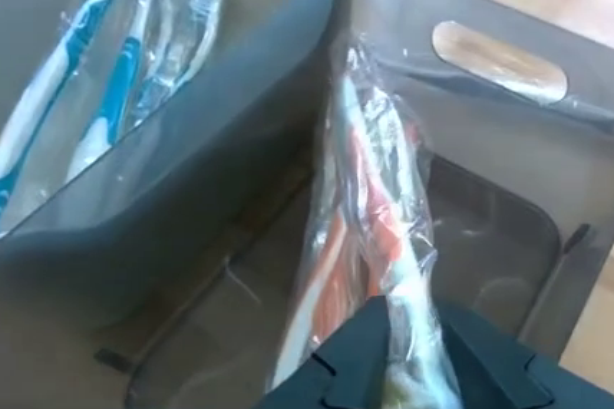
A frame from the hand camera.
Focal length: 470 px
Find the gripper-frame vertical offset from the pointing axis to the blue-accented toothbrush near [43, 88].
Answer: Move 2 inches up.
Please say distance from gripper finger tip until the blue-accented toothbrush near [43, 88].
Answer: Around 7 inches, I'd say.
